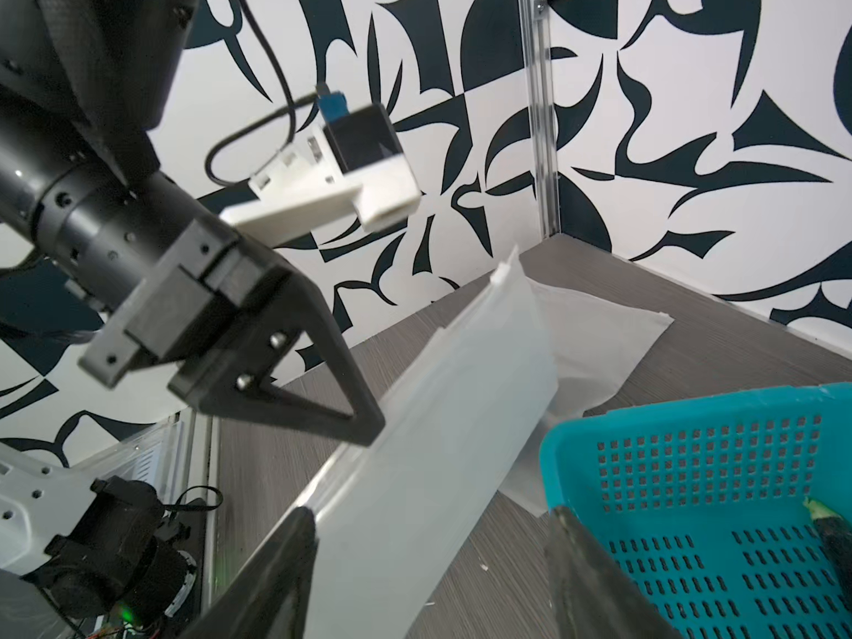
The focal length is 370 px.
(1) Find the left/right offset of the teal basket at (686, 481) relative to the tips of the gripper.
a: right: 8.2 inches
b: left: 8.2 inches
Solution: a
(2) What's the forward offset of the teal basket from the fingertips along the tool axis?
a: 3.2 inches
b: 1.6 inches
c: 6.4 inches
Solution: c
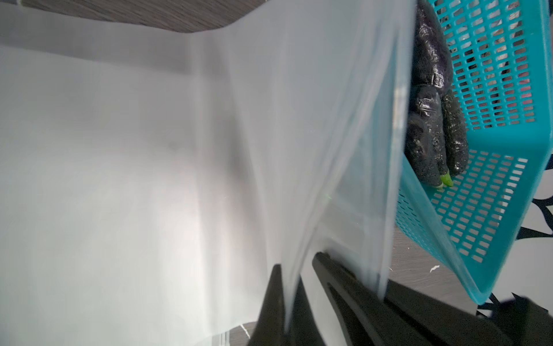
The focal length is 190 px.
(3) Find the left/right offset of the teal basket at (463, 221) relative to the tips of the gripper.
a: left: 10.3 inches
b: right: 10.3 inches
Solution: b
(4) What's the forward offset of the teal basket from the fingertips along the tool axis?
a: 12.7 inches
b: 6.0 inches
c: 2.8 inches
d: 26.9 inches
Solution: b
